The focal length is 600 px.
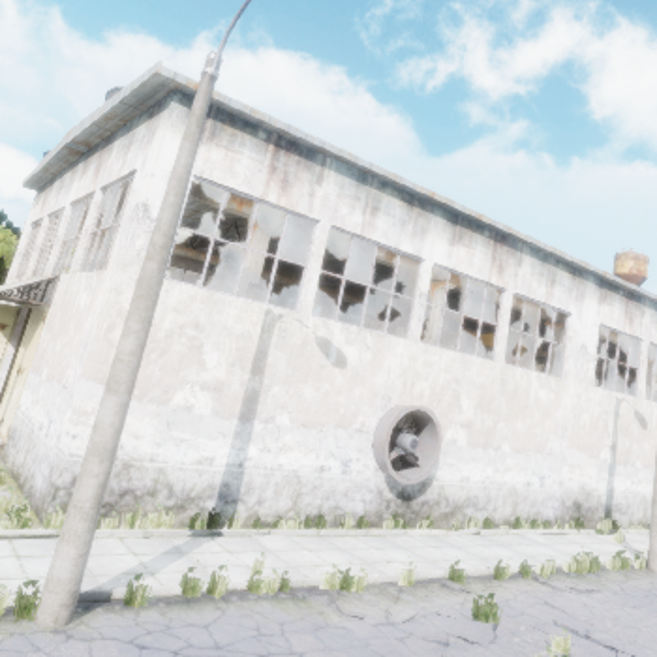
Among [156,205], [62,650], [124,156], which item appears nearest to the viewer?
[62,650]

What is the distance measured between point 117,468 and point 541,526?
14742 mm

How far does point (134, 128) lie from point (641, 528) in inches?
967

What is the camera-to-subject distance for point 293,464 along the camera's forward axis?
16.8m

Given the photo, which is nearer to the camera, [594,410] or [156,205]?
[156,205]

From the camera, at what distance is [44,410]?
1636 centimetres

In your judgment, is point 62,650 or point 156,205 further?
point 156,205

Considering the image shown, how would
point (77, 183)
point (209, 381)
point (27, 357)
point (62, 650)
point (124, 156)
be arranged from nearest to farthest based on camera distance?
point (62, 650), point (209, 381), point (124, 156), point (27, 357), point (77, 183)

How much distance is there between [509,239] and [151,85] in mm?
13129

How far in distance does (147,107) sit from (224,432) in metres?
8.80

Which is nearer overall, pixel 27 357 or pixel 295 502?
pixel 295 502

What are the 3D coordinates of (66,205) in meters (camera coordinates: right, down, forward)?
(-9.20, -4.53, 22.04)

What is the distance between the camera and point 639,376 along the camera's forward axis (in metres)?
26.5

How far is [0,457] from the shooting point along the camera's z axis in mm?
19117

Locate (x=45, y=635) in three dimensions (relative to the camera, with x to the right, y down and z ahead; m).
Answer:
(-3.66, 3.93, 9.26)

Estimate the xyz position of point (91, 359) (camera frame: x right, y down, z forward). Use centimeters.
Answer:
(-509, 53, 1405)

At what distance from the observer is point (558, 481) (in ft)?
75.9

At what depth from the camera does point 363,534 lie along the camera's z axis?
17224 millimetres

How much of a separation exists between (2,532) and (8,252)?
26685 mm

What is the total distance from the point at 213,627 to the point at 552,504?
16.4 meters

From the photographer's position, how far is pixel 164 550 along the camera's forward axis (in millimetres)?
13437

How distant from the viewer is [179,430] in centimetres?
1503

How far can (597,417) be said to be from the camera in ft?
80.4
